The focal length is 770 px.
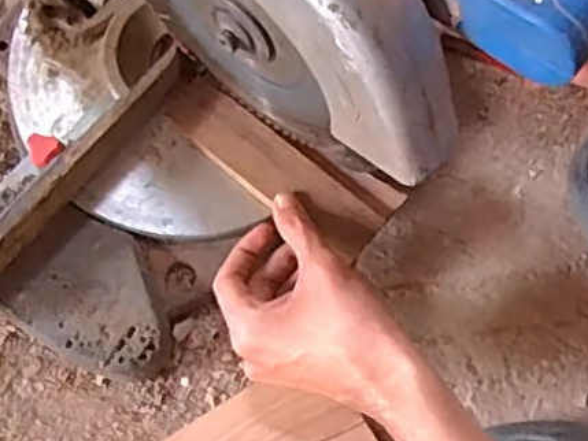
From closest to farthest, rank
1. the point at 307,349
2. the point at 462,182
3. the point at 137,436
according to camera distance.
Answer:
the point at 307,349 < the point at 137,436 < the point at 462,182

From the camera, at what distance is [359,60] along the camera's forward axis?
0.302 meters

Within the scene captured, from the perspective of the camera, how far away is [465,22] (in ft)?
1.019

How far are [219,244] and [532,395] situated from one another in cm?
22.3

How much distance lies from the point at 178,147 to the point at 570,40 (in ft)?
0.860

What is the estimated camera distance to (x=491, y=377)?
0.500 meters

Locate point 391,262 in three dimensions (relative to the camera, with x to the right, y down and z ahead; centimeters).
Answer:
(6.5, 2.8, 51.5)

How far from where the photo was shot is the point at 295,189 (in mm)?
470

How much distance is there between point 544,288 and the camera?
518 mm

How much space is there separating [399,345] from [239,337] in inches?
3.49

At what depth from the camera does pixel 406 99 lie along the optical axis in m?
0.316

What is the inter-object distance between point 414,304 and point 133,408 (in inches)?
7.65

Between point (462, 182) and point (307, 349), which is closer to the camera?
point (307, 349)

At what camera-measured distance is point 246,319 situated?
41.9cm

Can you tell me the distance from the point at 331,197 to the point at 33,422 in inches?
9.26

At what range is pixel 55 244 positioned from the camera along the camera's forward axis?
461mm

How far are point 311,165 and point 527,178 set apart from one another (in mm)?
162

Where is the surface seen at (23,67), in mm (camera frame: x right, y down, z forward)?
(-173, -98, 490)

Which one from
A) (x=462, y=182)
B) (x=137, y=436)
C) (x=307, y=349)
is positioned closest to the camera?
(x=307, y=349)

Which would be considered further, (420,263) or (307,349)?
(420,263)

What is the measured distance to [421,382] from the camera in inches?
14.80

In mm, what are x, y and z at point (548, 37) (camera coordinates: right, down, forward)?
(93, -66, 288)
